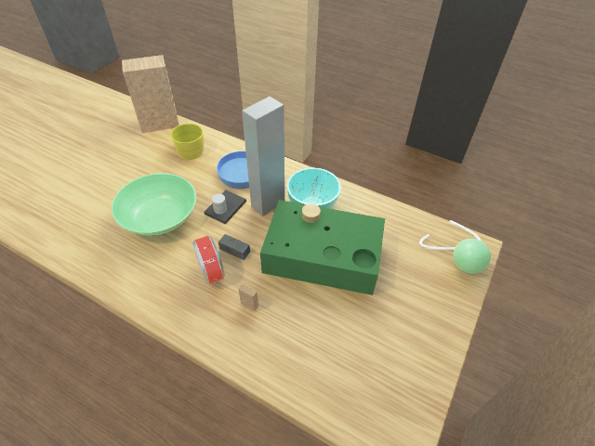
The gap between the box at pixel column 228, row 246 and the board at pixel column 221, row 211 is 4.5 cm.
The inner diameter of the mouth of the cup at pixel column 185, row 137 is 7.0 cm.
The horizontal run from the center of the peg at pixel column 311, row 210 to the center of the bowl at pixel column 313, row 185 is 8.9 cm.
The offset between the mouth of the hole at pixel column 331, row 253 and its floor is 0.4 cm.
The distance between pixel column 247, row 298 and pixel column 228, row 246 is 13.1 cm.
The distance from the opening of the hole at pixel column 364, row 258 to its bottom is 1.4 cm.
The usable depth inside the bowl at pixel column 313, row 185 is 5.6 cm.
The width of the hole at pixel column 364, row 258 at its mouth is 4.3 cm.
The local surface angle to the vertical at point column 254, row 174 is 0°.
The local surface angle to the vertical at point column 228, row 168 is 89°.
